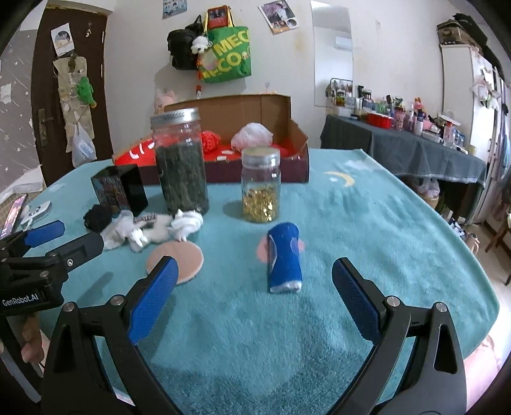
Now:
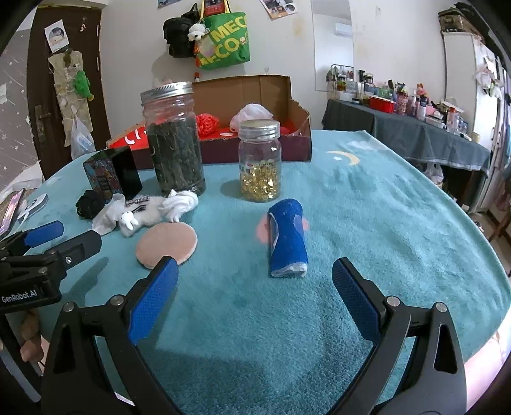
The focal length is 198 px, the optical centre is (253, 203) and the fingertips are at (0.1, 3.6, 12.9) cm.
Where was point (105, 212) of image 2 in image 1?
[114, 228]
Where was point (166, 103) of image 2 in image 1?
[175, 128]
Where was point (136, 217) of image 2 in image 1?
[145, 234]
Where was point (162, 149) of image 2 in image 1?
[169, 172]
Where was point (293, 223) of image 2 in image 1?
[290, 245]
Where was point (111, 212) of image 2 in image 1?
[121, 229]
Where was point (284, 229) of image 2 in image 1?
[281, 250]
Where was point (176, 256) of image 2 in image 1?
[184, 272]
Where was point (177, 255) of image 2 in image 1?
[185, 271]
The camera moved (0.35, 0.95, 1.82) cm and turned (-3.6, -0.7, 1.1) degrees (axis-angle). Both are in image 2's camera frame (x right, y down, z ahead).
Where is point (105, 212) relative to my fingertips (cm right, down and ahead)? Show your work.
Same point in image 1: (114, 228)
Lens distortion: too large to triangulate
Depth ≈ 16.6 cm
Right of the camera ≈ -15.7 cm
Down from the camera ≈ 0.9 cm
From the fingertips = (right, down, depth) - fingertips = (-15.7, 0.9, 16.6) - (0.1, 3.6, 12.9) = (-15.8, -2.7, 3.7) cm
If I closed now, would that point be between the fingertips? no
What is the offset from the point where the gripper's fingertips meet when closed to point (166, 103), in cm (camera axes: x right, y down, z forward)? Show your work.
Same point in image 1: (175, 128)
Lens distortion: too large to triangulate
Depth ≈ 15.5 cm
Right of the camera ≈ -8.2 cm
Down from the camera ≈ -9.5 cm
From the fingertips = (right, down, depth) - fingertips = (-8.2, -9.5, 15.5) - (0.1, 3.6, 12.9) = (-8.3, -13.1, 2.6) cm
If I closed now, would that point be between the fingertips? no
